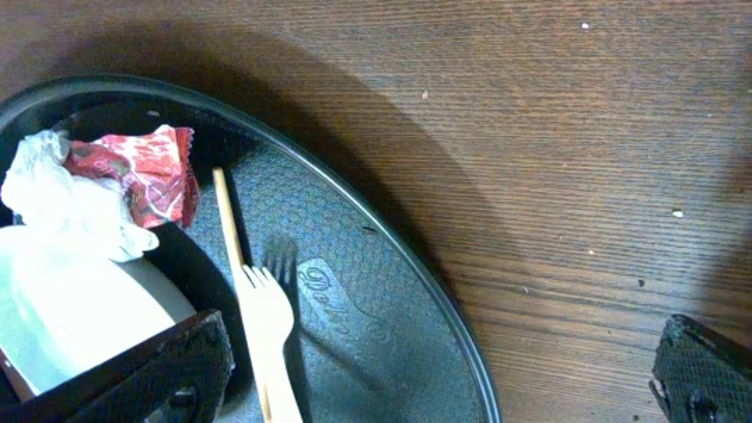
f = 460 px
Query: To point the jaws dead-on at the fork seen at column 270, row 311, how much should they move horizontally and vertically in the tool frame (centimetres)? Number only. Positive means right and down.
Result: -9.6, 10.5
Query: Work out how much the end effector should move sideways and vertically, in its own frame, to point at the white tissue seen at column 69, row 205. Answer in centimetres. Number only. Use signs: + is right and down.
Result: -19.9, 4.6
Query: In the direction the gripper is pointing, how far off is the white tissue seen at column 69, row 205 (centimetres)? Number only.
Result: 13.6
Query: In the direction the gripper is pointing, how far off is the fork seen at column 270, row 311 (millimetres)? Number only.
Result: 123
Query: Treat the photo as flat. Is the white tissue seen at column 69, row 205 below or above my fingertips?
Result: above
